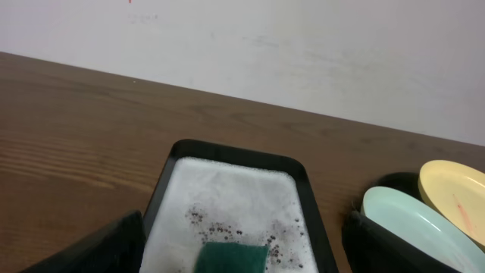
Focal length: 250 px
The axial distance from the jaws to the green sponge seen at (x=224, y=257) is 8.4 cm.
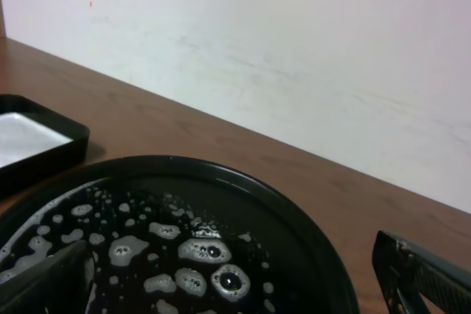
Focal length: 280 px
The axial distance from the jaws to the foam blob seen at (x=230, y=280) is 13.9 cm.
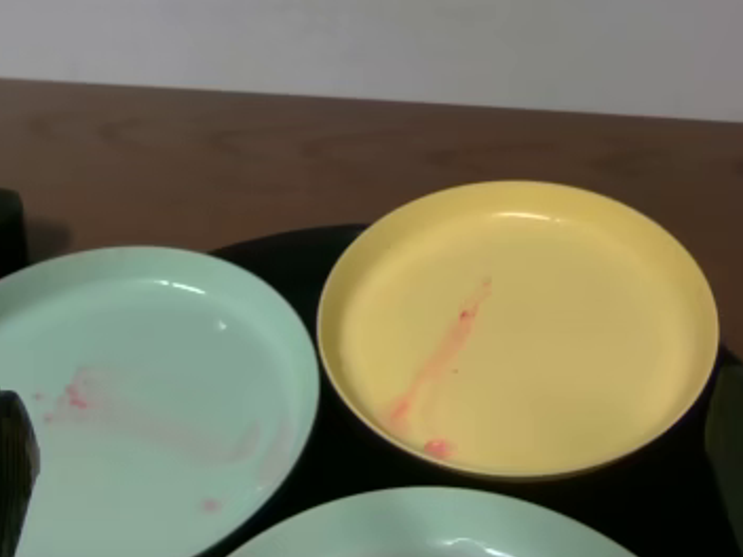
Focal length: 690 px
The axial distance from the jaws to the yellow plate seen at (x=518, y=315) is 21.1 cm.
